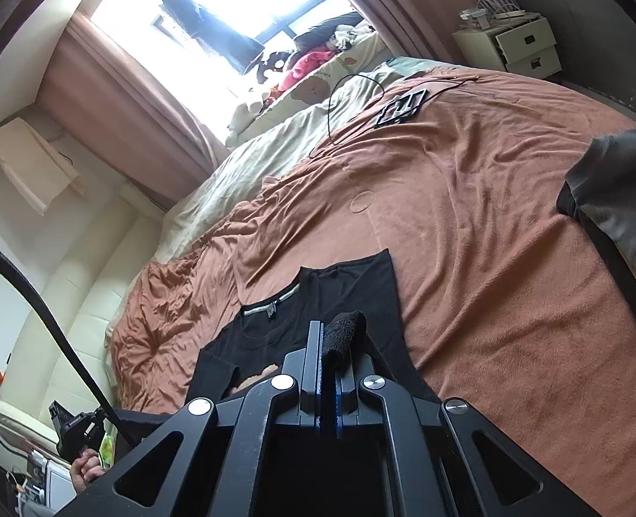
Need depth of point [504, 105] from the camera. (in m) roughly 0.350 metres
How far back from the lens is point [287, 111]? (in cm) roughly 136.5 centimetres
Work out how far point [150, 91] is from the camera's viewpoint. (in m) roughly 1.059 metres
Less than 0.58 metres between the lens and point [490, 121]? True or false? true
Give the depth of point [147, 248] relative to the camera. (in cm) roughly 144.3 centimetres
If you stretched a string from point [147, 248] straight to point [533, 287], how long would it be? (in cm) roughly 175.3 centimetres
